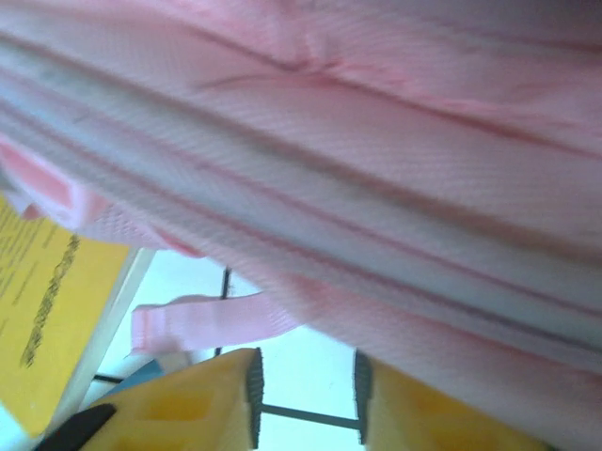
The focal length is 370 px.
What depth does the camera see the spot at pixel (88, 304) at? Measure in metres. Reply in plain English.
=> The depth of the spot at pixel (88, 304) is 0.215 metres.
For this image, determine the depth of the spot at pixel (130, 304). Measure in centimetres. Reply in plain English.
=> In camera coordinates, the spot at pixel (130, 304) has a depth of 22.2 centimetres.
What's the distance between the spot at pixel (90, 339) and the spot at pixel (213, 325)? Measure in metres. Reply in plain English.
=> Straight-line distance, the spot at pixel (90, 339) to the spot at pixel (213, 325): 0.076 metres.
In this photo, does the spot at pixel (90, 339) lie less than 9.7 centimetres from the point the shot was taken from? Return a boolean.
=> False
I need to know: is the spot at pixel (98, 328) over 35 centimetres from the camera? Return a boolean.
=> False
